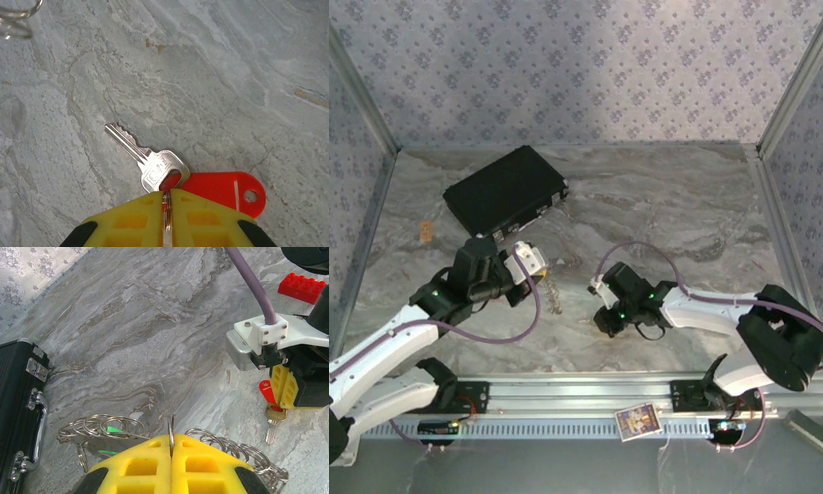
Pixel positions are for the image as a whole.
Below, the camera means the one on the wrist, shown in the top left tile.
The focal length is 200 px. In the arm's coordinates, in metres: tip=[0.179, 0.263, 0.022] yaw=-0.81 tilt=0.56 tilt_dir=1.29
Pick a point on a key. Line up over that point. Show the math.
Key: at (146, 157)
Where the gripper would land: (172, 194)
Error right in the picture ≈ -0.013 m
Error up in the picture ≈ 0.019 m
Picture right, in the arm's axes = (cos(yaw), sin(yaw)) = (cos(-0.81), sin(-0.81)) = (0.689, -0.724)
Picture up, in the arm's axes = (-sin(yaw), cos(yaw)) = (0.724, 0.689)
Move = error right × picture right + error up × picture up = -0.013 × (0.689, -0.724) + 0.019 × (0.724, 0.689) = (0.005, 0.023) m
New position = tip + move = (0.179, 0.263) + (0.005, 0.023) = (0.184, 0.286) m
Length of the move = √(0.005² + 0.023²) = 0.024 m
Lined up to begin with (within 0.02 m)? 0.024 ≥ 0.02, so no
